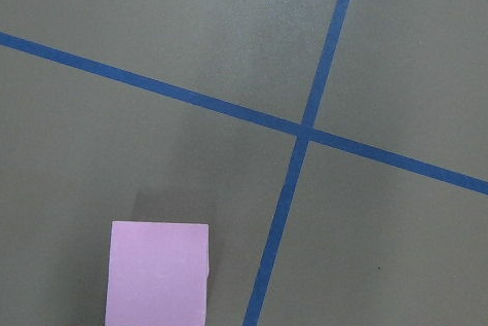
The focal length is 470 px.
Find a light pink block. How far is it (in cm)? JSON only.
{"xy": [157, 259], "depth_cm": 29.4}
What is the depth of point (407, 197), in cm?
37.1
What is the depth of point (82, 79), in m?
0.38
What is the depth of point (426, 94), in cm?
39.0
